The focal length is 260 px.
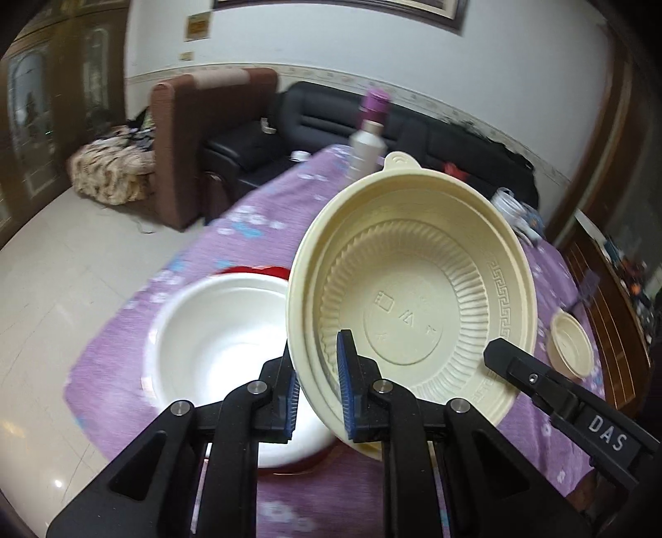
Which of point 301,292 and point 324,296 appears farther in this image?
point 324,296

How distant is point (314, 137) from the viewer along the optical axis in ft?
4.688

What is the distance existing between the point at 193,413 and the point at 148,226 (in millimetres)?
1779

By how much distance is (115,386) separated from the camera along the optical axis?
6.75 inches

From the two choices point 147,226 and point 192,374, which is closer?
point 192,374

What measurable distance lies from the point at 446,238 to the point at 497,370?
87mm

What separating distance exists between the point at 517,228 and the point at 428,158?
0.959 m

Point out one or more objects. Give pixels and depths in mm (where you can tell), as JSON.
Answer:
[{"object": "white bowl", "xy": [224, 351], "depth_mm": 203}, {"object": "small cream bowl", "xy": [572, 344]}, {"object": "tiled floor", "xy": [63, 268]}]

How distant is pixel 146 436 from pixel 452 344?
0.164 m

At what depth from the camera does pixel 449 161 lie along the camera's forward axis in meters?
1.295

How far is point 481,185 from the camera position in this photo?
1.286 m

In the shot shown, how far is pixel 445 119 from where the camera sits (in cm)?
133.7

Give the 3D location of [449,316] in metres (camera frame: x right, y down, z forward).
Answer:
(0.084, 0.029, 0.148)

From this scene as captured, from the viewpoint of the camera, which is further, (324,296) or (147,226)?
(147,226)

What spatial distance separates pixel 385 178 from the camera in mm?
116

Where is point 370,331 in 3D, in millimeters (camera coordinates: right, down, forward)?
(29, 34, 140)

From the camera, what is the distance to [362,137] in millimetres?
430

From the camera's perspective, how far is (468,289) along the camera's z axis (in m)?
0.147
